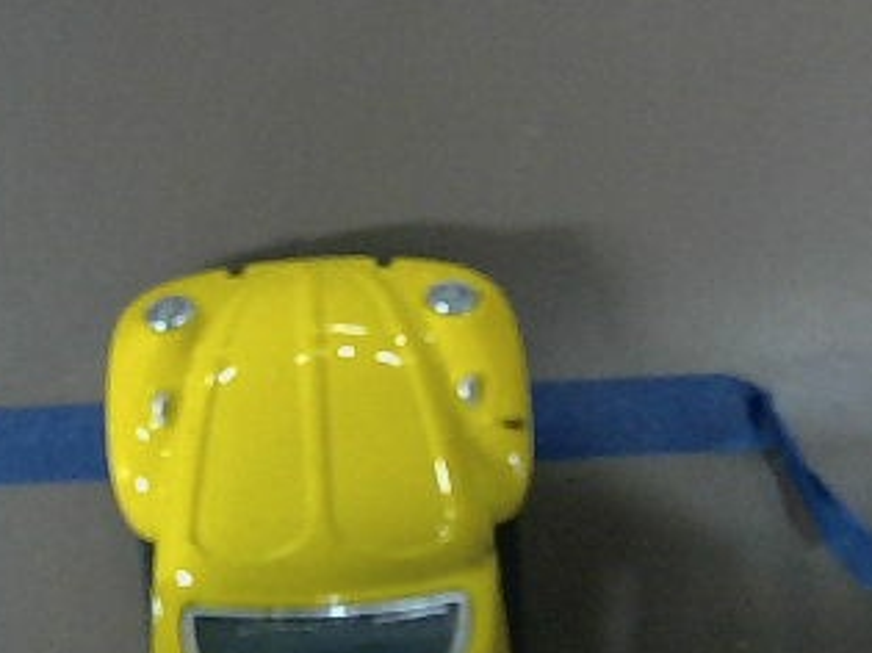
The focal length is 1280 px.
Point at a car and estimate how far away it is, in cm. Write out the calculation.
Location: (319, 416)
Endpoints: (150, 650), (507, 642)
Size in pixels = √((507 − 150)² + (650 − 642)²) = 357 px
Physical size ≈ 3.9 cm
Distance = focal length × physical size ÷ size in pixels = 1280 × 3.9 ÷ 357 = 14.0 cm
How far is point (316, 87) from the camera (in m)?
0.160
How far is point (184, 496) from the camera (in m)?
0.142
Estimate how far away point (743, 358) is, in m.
0.164
